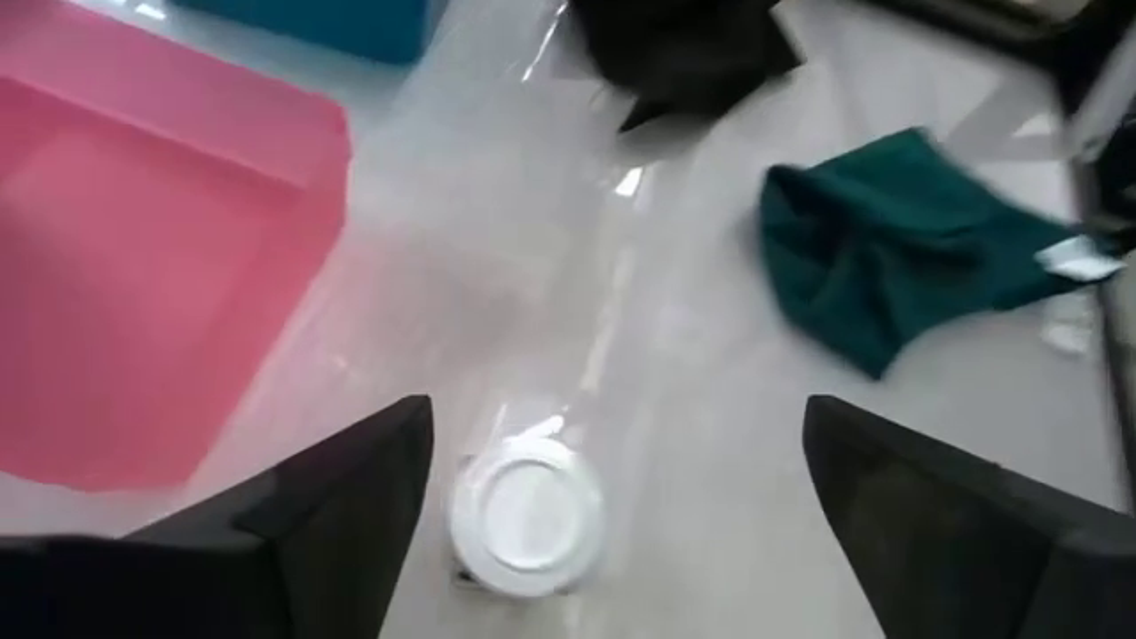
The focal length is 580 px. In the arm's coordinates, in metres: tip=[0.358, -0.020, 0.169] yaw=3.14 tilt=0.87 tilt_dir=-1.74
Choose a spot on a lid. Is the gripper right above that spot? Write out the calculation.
Lid: pixel (526, 508)
Spot straight below the gripper: (566, 496)
Offset right in the picture: about -0.011 m
Offset up in the picture: about -0.004 m
Picture right, in the arm's axes = (cos(yaw), sin(yaw)) = (cos(3.14), sin(3.14)) = (-1.000, 0.002)
Picture up, in the arm's axes = (-sin(yaw), cos(yaw)) = (-0.002, -1.000)
Move = offset right * picture right + offset up * picture up = -0.011 * (-1.000, 0.002) + (-0.004) * (-0.002, -1.000) = (0.011, 0.004) m
New position = tip + move = (0.358, -0.020) + (0.011, 0.004) = (0.369, -0.016) m
Length of the move = sqrt(0.011^2 + 0.004^2) = 0.012 m
Lined up (within 0.02 m)? 0.012 < 0.02, so yes
